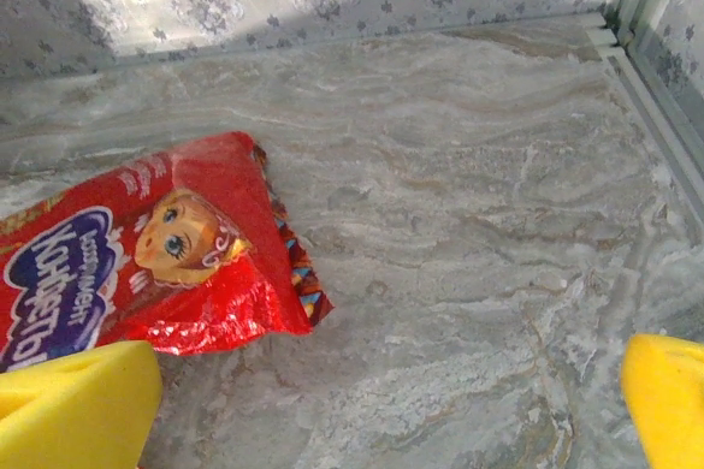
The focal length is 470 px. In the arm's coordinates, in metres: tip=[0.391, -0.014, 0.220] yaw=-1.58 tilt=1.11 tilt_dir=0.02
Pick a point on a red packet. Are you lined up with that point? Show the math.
Red packet: at (146, 256)
Spot straight below the gripper: below the image
Error right in the image: about -0.125 m
Error up in the image: about 0.085 m
Image right, in the arm's axes = (cos(yaw), sin(yaw)) = (cos(-1.58), sin(-1.58)) = (-0.009, -1.000)
Image up, in the arm's axes = (-sin(yaw), cos(yaw)) = (1.000, -0.009)
Move = error right * image right + error up * image up = -0.125 * (-0.009, -1.000) + 0.085 * (1.000, -0.009) = (0.086, 0.124) m
Target = tip + move = (0.391, -0.014) + (0.086, 0.124) = (0.477, 0.110) m
Length of the move = sqrt(0.086^2 + 0.124^2) = 0.151 m
Lined up (within 0.02 m)? 0.151 >= 0.02, so no
